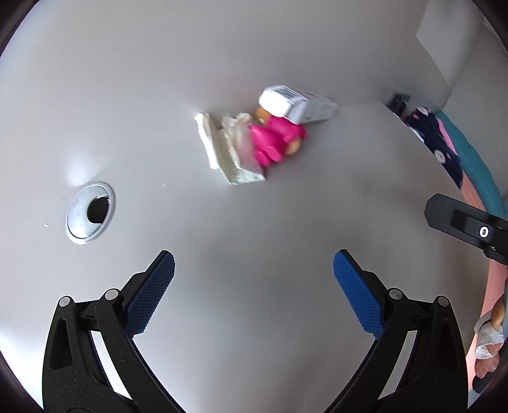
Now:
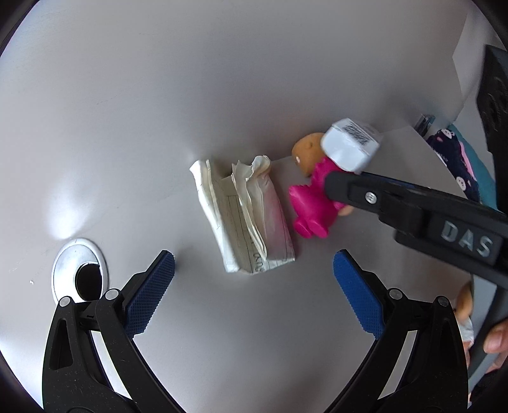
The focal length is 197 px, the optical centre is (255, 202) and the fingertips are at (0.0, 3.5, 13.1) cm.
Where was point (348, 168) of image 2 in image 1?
[278, 114]
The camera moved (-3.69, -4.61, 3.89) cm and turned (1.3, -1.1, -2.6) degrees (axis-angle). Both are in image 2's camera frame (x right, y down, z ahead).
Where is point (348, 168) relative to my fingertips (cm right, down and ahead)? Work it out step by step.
In image 1: (278, 114)
Lens distortion: too large to triangulate
Depth ≈ 11.1 cm
Right of the camera ≈ 5.8 cm
Down from the camera ≈ -2.1 cm
Offset = (right, down, depth) − fingertips = (5.8, -2.1, 11.1) − (0.0, 3.5, 13.1) = (5.8, -5.6, -2.0) cm
Between the fingers? no
